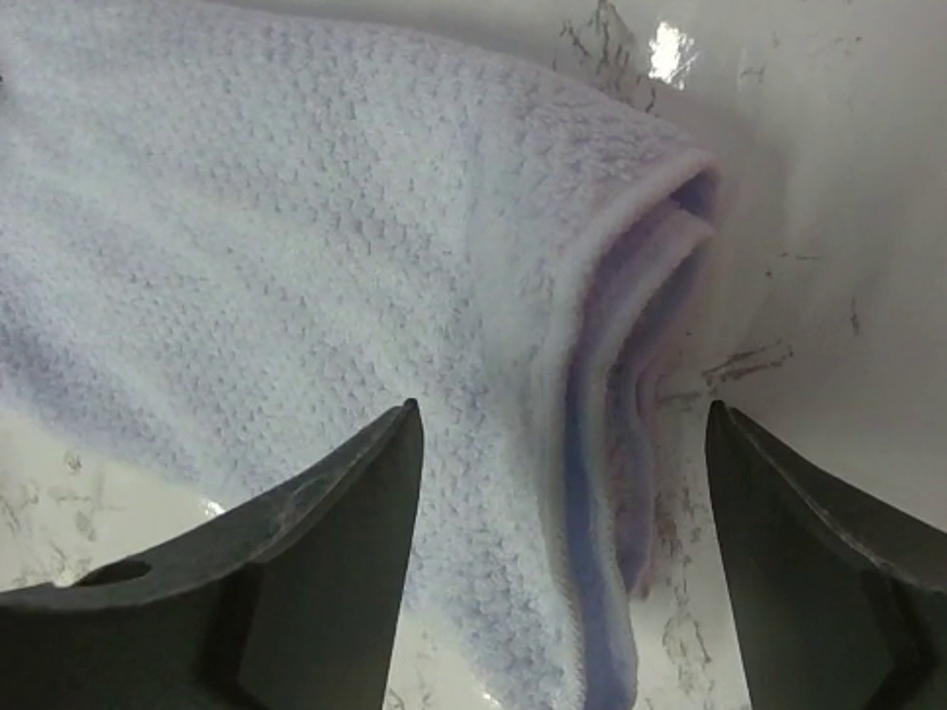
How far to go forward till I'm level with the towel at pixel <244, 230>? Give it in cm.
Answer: roughly 5.2 centimeters
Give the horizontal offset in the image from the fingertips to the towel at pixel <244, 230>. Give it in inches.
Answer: 2.9 inches left
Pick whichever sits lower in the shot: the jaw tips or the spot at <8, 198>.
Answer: the jaw tips
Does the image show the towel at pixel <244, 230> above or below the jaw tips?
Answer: above
